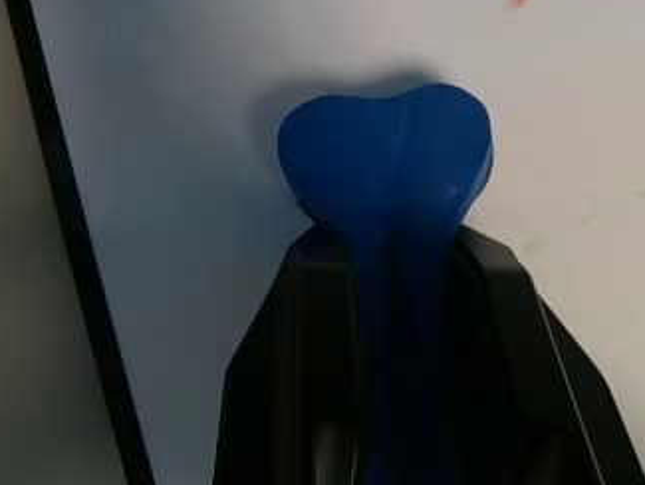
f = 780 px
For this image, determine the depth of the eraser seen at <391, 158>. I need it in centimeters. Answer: Around 13 cm
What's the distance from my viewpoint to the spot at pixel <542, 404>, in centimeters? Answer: Around 9 cm
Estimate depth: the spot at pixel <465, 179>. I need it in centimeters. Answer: Around 13 cm
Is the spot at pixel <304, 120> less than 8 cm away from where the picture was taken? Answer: Nope
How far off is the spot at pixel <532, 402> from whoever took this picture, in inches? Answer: Around 4 in
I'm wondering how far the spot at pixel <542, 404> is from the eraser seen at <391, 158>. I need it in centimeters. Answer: Around 6 cm
